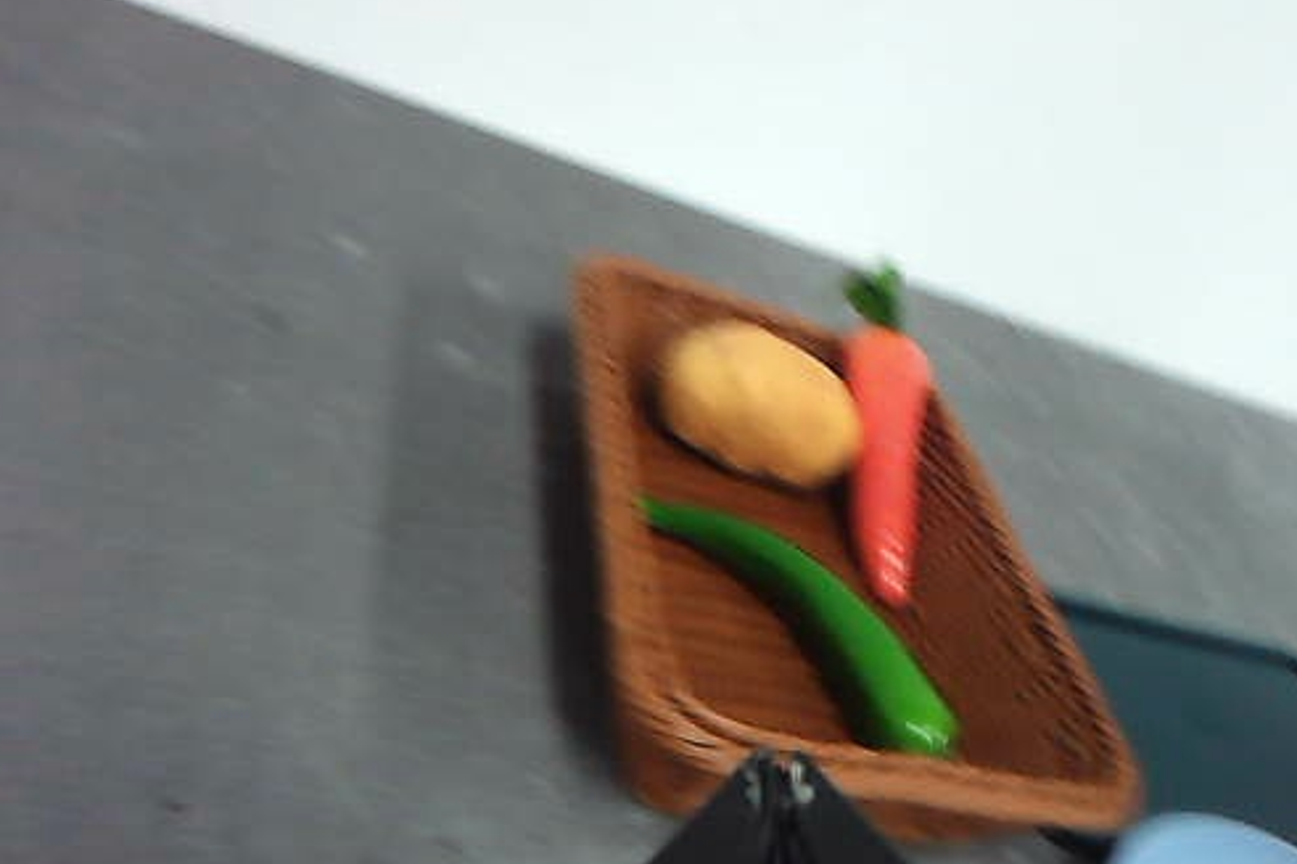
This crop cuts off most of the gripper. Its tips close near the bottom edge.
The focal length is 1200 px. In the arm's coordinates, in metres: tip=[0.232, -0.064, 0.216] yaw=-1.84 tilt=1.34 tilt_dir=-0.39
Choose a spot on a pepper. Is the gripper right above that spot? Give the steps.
Pepper: pixel (806, 624)
Where the gripper would land: below the picture
Error right in the picture ≈ 0.092 m
Error up in the picture ≈ 0.271 m
Picture right, in the arm's axes = (cos(yaw), sin(yaw)) = (cos(-1.84), sin(-1.84)) = (-0.266, -0.964)
Picture up, in the arm's axes = (-sin(yaw), cos(yaw)) = (0.964, -0.266)
Move = error right × picture right + error up × picture up = 0.092 × (-0.266, -0.964) + 0.271 × (0.964, -0.266) = (0.237, -0.161) m
Target = tip + move = (0.232, -0.064) + (0.237, -0.161) = (0.469, -0.225) m
Distance to move = √(0.237² + (-0.161)²) = 0.287 m
Lined up (within 0.02 m)? 0.287 ≥ 0.02, so no
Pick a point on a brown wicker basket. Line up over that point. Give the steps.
Brown wicker basket: pixel (682, 696)
Where the gripper would land: below the picture
Error right in the picture ≈ 0.031 m
Error up in the picture ≈ 0.164 m
Picture right, in the arm's axes = (cos(yaw), sin(yaw)) = (cos(-1.84), sin(-1.84)) = (-0.266, -0.964)
Picture up, in the arm's axes = (-sin(yaw), cos(yaw)) = (0.964, -0.266)
Move = error right × picture right + error up × picture up = 0.031 × (-0.266, -0.964) + 0.164 × (0.964, -0.266) = (0.150, -0.074) m
Target = tip + move = (0.232, -0.064) + (0.150, -0.074) = (0.382, -0.138) m
Distance to move = √(0.150² + (-0.074)²) = 0.167 m
Lined up before moving (within 0.02 m)? 0.167 ≥ 0.02, so no
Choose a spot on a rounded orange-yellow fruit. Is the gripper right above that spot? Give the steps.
Rounded orange-yellow fruit: pixel (759, 402)
Where the gripper would land: below the picture
Error right in the picture ≈ 0.055 m
Error up in the picture ≈ 0.363 m
Picture right, in the arm's axes = (cos(yaw), sin(yaw)) = (cos(-1.84), sin(-1.84)) = (-0.266, -0.964)
Picture up, in the arm's axes = (-sin(yaw), cos(yaw)) = (0.964, -0.266)
Move = error right × picture right + error up × picture up = 0.055 × (-0.266, -0.964) + 0.363 × (0.964, -0.266) = (0.335, -0.150) m
Target = tip + move = (0.232, -0.064) + (0.335, -0.150) = (0.567, -0.214) m
Distance to move = √(0.335² + (-0.150)²) = 0.367 m
Lined up (within 0.02 m)? 0.367 ≥ 0.02, so no
